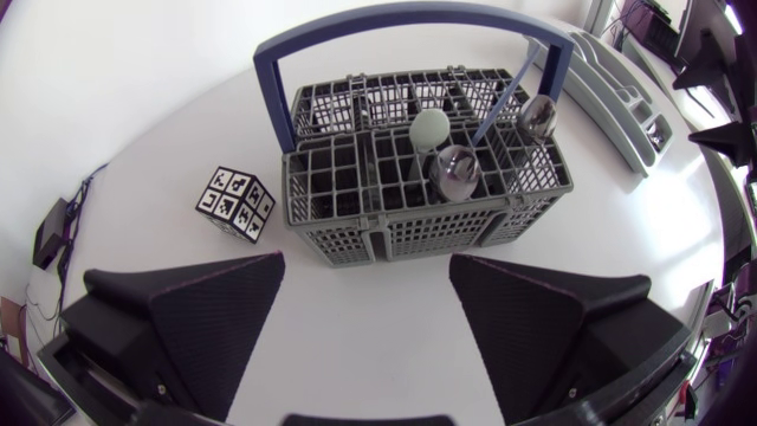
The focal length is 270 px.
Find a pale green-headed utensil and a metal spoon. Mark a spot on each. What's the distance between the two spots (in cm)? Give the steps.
Pale green-headed utensil: pixel (428, 122), depth ≈ 14.6 cm
Metal spoon: pixel (455, 172), depth ≈ 15.0 cm
Difference in the image plane ≈ 3.3 cm
Depth difference = 15.0 − 14.6 = 0.4 cm
Total distance = √(difference in the image plane² + depth difference²) = √(3.3² + 0.4²) = 3.3 cm
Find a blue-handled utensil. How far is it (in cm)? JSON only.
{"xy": [489, 121], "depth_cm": 17.9}
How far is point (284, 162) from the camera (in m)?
0.19
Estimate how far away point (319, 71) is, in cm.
45.0
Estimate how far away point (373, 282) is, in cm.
26.1
